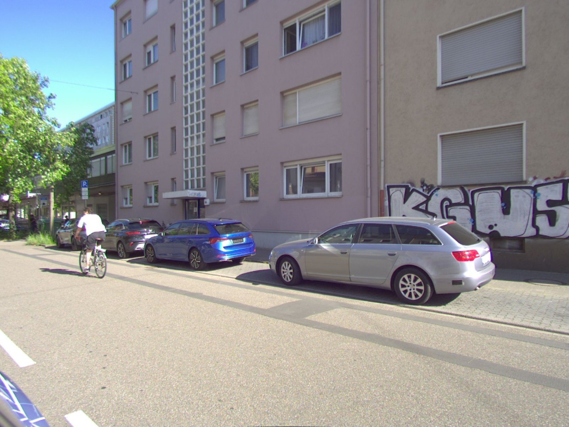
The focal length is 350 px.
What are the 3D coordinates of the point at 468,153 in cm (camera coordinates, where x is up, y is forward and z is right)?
(157, 956, 501)

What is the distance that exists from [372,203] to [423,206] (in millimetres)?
1598

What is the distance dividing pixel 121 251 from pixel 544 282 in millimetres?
13265

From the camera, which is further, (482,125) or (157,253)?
(157,253)

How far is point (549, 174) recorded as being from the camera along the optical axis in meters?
8.28

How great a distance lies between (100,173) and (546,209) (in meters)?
32.7

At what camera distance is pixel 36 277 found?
9737mm

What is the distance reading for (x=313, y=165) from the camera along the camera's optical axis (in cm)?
1346

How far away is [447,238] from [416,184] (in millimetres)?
4866

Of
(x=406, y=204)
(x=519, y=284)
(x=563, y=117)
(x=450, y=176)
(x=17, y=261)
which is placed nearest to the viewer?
(x=519, y=284)

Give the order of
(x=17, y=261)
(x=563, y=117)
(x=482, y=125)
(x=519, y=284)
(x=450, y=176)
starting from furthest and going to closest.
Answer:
(x=17, y=261), (x=450, y=176), (x=482, y=125), (x=563, y=117), (x=519, y=284)

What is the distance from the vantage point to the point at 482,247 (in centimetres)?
560

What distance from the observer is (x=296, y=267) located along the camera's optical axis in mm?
7700

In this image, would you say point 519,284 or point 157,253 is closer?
point 519,284

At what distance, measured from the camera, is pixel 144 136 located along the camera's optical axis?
21730 millimetres

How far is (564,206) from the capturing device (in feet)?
26.5

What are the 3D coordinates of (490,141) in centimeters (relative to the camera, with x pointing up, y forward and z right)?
(182, 921, 541)

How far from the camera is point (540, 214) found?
843 cm

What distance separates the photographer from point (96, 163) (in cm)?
3250

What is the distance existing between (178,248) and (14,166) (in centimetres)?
2177

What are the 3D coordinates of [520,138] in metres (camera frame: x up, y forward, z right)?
(1.82, 8.77, 5.90)

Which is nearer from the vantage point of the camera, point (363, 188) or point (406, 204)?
point (406, 204)

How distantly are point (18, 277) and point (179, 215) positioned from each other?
967 cm
